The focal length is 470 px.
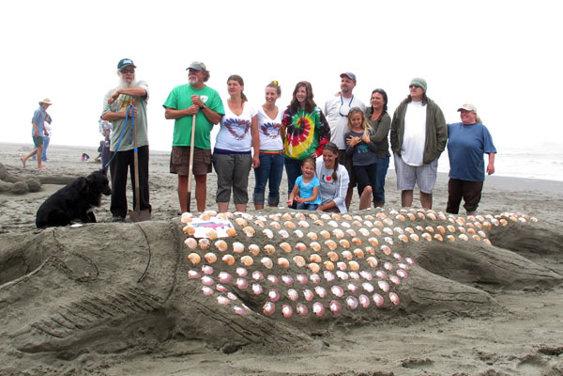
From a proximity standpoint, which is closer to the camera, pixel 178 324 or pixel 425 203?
pixel 178 324

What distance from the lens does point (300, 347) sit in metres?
3.03

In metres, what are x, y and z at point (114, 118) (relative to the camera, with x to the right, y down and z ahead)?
(-2.19, -0.90, 6.15)

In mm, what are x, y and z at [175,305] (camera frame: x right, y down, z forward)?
(-698, 772, 3102)

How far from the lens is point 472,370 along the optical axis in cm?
269

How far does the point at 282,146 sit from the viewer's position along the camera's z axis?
6.52 m

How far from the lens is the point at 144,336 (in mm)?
3033

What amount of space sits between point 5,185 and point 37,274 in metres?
7.36

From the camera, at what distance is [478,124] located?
21.2ft

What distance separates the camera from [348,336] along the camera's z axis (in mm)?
3328

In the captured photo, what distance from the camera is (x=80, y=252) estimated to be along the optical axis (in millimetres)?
3145

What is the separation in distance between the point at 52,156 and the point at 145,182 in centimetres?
1758

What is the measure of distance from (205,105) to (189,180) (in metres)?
0.99

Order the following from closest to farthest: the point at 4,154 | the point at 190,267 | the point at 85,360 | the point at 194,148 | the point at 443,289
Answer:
1. the point at 85,360
2. the point at 190,267
3. the point at 443,289
4. the point at 194,148
5. the point at 4,154

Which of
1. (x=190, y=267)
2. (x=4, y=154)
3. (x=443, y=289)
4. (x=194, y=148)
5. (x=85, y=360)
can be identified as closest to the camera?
(x=85, y=360)

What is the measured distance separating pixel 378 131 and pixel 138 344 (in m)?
4.55

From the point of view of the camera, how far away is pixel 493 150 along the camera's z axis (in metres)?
6.34

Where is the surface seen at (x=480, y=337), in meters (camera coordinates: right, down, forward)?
(1.38, 1.04, 3.26)

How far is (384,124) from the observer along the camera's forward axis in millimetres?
6543

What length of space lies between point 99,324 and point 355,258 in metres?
2.01

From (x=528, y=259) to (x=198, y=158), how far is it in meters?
4.04

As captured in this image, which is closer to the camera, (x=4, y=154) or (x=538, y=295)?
(x=538, y=295)
